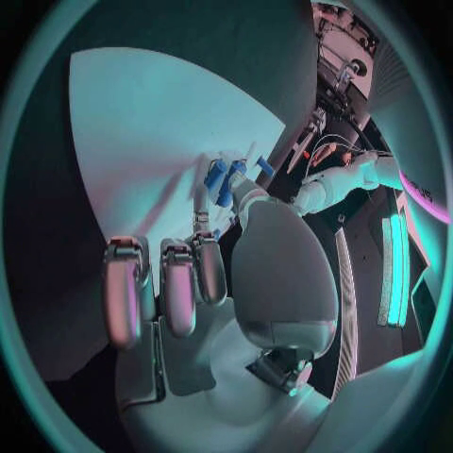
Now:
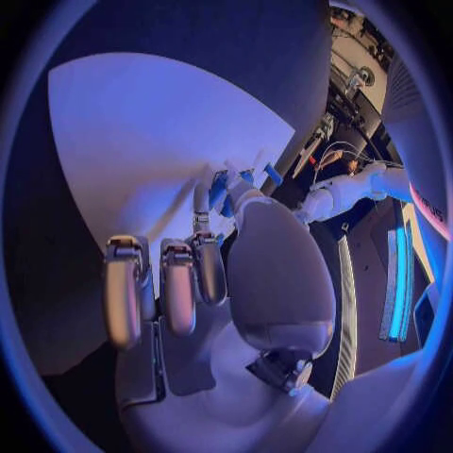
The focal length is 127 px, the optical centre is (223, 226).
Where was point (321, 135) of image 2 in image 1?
[314, 129]
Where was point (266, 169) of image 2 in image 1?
[259, 162]
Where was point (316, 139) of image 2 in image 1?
[309, 133]
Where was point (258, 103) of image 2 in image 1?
[248, 99]
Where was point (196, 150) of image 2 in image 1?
[193, 144]
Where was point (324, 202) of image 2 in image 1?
[316, 194]
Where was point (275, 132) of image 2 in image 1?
[266, 127]
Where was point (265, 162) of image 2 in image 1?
[257, 155]
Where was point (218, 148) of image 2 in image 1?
[212, 142]
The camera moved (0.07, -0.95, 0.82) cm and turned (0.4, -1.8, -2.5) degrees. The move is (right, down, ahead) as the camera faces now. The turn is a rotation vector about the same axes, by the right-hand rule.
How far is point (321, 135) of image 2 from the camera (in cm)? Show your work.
Match in image 1: (314, 129)
Lens distortion: too large to triangulate
Depth ≈ 116.7 cm
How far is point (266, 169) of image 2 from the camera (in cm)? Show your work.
Match in image 1: (259, 162)
Lens distortion: too large to triangulate
Depth ≈ 24.7 cm
